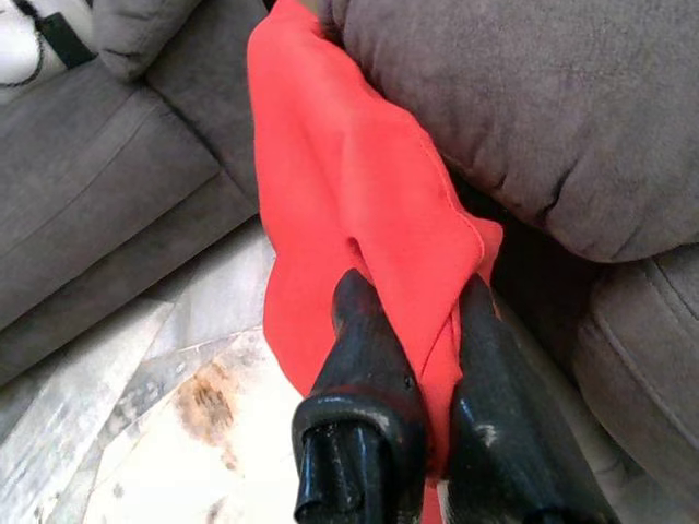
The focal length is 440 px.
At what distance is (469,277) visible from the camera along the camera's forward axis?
0.226 ft

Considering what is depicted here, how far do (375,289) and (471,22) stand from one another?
15.9 cm

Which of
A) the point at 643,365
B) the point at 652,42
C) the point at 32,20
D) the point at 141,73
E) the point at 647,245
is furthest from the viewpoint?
the point at 32,20

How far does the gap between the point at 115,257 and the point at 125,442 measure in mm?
367

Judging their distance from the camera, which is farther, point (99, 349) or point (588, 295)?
point (99, 349)

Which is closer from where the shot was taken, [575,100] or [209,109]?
[575,100]

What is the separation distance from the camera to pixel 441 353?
6.0cm

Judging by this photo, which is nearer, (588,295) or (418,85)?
(418,85)

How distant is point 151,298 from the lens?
1091 mm

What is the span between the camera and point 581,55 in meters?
0.166

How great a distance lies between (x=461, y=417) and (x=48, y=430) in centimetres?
120.0

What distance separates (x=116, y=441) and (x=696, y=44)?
3.366ft

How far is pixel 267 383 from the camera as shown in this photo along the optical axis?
31.49 inches

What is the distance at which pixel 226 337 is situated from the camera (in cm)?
90.7

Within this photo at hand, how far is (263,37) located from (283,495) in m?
0.636

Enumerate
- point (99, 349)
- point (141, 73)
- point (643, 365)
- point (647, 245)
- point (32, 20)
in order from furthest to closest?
1. point (99, 349)
2. point (32, 20)
3. point (141, 73)
4. point (643, 365)
5. point (647, 245)

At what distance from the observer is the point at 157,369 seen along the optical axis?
37.03 inches

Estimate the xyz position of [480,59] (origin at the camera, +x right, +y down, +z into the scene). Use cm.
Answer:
(5.5, -8.2, 18.2)

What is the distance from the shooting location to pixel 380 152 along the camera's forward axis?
11.2cm

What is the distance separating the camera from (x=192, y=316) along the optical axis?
0.988 meters

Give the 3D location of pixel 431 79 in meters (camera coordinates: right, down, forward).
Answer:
(0.038, -0.080, 0.199)

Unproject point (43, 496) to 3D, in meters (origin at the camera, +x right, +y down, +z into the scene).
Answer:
(-0.602, 0.473, 0.878)

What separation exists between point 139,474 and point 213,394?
0.188 metres
